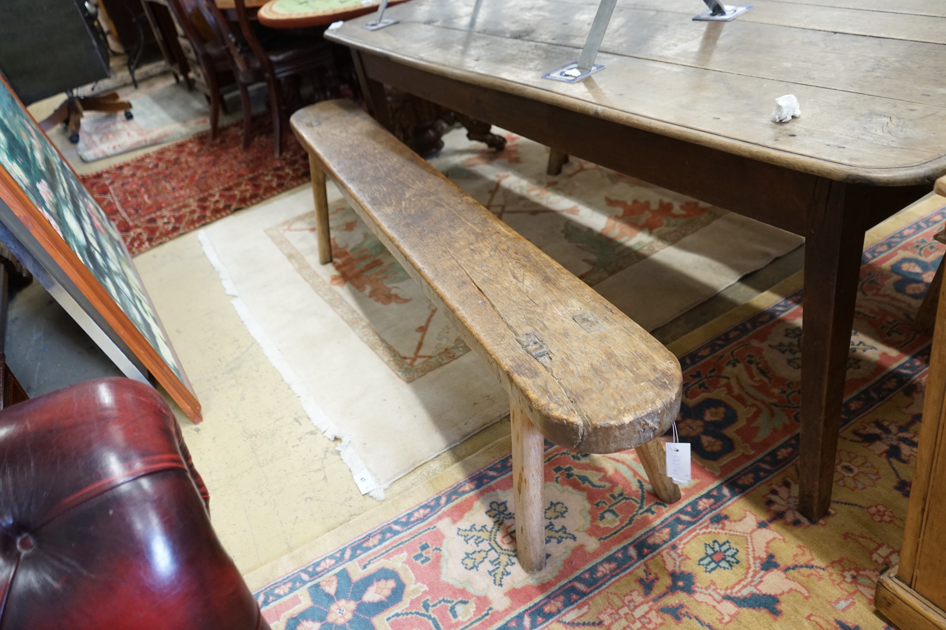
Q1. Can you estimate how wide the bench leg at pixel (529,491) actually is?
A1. Looks like 5 centimeters.

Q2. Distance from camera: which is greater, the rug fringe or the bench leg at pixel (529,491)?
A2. The rug fringe, by depth.

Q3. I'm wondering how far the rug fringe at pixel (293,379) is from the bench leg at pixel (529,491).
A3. That's roughly 96 centimeters.

